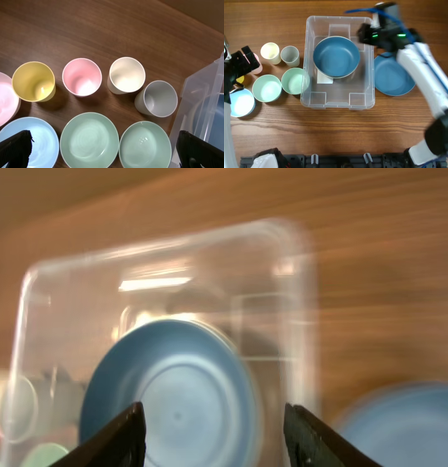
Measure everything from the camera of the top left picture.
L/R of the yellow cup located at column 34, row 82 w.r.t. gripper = Left
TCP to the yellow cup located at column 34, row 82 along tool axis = 24.5 centimeters
